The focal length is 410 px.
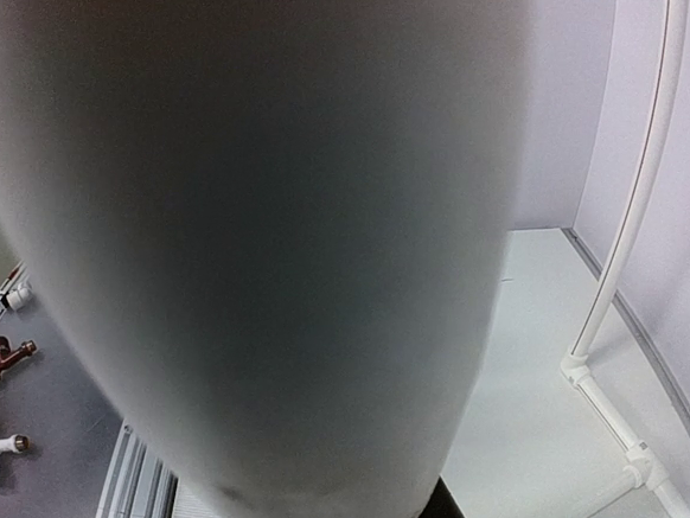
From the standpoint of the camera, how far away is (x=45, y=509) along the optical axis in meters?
0.366

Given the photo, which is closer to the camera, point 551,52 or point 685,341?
point 685,341

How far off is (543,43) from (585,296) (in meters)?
0.475

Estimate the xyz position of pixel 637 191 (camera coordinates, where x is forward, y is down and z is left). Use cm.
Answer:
(34.9, -6.9, -30.6)

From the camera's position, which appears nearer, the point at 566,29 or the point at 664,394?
the point at 664,394

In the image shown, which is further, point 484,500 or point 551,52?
point 551,52

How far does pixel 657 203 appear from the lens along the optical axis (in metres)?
0.561

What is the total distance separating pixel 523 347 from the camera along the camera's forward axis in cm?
57.4

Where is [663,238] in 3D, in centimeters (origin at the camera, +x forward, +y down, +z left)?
(54.8, -3.1, -54.0)

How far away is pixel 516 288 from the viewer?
678 mm

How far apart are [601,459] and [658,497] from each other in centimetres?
10.2

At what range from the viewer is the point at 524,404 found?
49.6 centimetres

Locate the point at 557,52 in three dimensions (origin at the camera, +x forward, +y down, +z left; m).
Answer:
(0.639, -0.391, -0.406)

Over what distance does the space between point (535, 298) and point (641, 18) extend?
554mm

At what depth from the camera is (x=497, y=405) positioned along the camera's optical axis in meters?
0.502

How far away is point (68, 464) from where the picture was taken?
0.424 metres

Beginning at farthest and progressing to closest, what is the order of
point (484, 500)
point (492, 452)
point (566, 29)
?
point (566, 29) > point (492, 452) > point (484, 500)

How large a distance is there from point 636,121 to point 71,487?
1076mm

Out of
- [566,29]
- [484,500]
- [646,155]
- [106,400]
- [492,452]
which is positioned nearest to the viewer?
[646,155]

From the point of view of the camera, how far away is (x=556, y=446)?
44.1cm

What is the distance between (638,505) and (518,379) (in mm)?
252

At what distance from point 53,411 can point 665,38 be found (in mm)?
896

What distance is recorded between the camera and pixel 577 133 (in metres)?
0.745
